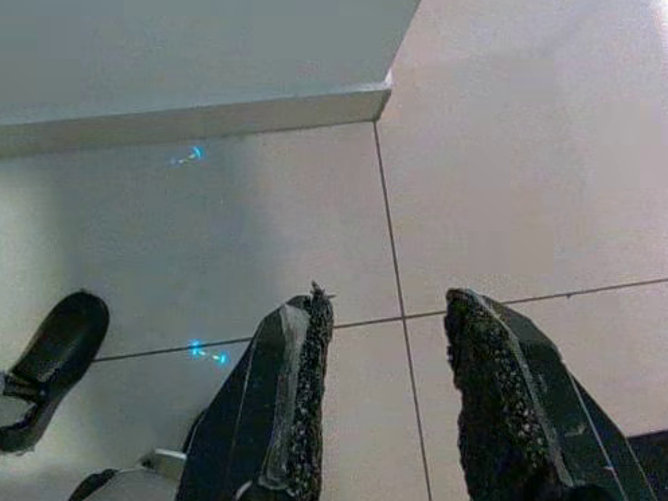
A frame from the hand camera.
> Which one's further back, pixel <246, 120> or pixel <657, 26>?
pixel <657, 26>
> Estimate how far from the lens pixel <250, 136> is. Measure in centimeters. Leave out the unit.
71.5
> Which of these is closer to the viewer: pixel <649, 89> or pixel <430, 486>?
pixel <430, 486>
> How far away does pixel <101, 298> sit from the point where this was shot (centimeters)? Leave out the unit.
68.0
